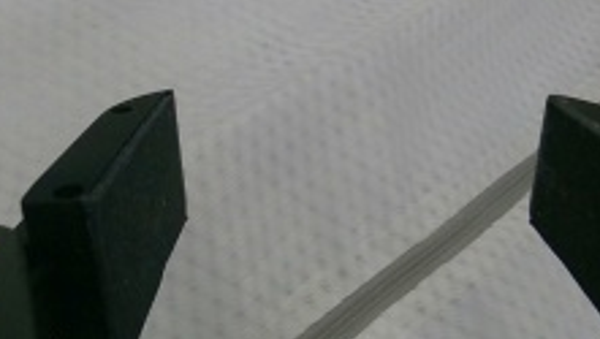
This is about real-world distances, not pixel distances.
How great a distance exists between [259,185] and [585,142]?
0.365ft

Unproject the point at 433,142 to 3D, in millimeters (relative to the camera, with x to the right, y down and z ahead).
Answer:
(48, -10, 211)

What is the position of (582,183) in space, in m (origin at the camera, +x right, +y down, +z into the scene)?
(0.047, 0.002, 0.096)

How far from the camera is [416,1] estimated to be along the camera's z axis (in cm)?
24.1

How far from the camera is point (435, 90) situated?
0.728ft

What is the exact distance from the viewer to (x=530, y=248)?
20.1cm

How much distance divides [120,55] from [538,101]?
16.2 cm

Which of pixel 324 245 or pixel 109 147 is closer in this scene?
pixel 109 147

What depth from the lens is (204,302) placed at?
16.8cm

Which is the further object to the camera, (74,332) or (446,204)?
(446,204)

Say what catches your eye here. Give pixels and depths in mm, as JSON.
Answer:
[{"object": "zipper", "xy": [384, 283], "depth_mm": 184}]

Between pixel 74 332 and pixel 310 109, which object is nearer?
pixel 74 332

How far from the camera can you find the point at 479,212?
7.98 inches

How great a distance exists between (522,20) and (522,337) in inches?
5.42

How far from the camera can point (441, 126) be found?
0.707 ft

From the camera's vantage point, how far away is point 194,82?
0.653 feet

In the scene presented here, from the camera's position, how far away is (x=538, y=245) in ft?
0.661

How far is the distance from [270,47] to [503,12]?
0.109 m
